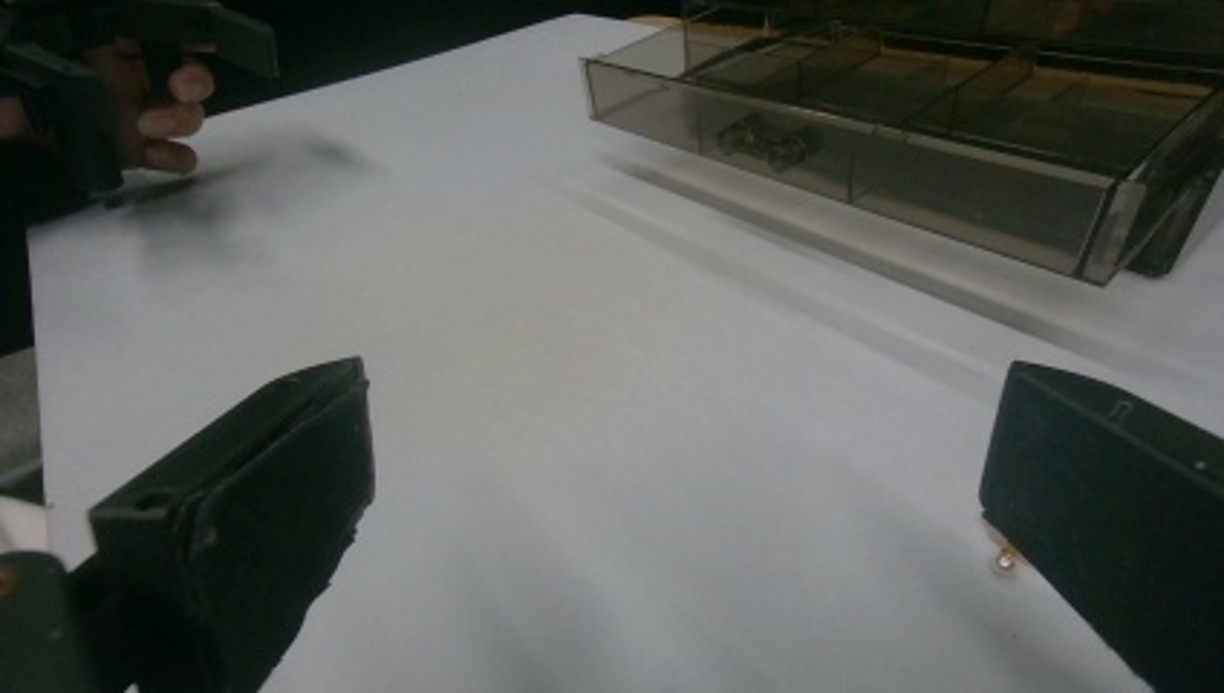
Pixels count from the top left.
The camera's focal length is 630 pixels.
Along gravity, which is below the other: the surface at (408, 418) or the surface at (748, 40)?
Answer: surface at (408, 418)
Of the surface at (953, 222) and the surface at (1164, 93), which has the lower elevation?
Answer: surface at (953, 222)
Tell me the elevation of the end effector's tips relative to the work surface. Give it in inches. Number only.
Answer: 2.5
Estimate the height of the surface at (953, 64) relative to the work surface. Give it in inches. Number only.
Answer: 2.3
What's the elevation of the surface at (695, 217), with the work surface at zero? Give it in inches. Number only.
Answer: 0.0
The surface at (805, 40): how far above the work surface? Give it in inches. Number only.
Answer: 2.3
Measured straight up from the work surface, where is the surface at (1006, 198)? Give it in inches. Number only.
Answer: 2.0
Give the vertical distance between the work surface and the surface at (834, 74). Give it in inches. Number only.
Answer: 1.9
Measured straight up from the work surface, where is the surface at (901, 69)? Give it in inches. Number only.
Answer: 2.1
